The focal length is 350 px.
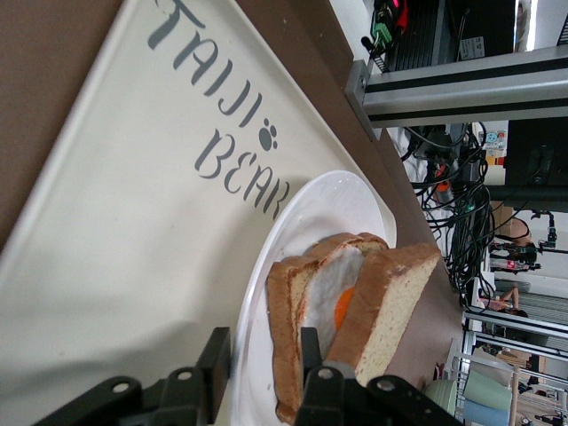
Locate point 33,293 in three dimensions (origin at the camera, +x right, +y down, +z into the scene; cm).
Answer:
(-8.6, 2.6, 11.6)

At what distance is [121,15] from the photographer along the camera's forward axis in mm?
134

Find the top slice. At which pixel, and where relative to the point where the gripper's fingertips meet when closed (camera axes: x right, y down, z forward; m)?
(390, 303), offset (0.071, -0.011, 0.038)

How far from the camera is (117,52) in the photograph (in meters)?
0.134

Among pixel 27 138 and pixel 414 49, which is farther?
pixel 414 49

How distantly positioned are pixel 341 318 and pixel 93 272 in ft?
0.523

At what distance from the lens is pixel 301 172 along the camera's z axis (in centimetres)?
25.2

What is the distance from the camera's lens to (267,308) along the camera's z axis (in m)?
0.211

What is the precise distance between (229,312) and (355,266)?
0.335 feet

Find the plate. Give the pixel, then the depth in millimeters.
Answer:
[338,201], 247 millimeters

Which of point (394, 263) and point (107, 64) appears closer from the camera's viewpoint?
point (107, 64)

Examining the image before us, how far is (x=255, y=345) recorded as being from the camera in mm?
204

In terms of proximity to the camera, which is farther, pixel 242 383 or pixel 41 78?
pixel 242 383

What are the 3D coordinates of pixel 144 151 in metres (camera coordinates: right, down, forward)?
(-0.061, -0.028, 0.147)

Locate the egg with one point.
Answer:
(342, 306)

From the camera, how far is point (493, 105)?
0.898ft

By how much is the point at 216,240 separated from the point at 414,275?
131mm

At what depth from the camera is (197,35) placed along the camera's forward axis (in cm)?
16.6

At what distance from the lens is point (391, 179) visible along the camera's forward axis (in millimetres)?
433

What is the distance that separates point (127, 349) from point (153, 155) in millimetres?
84
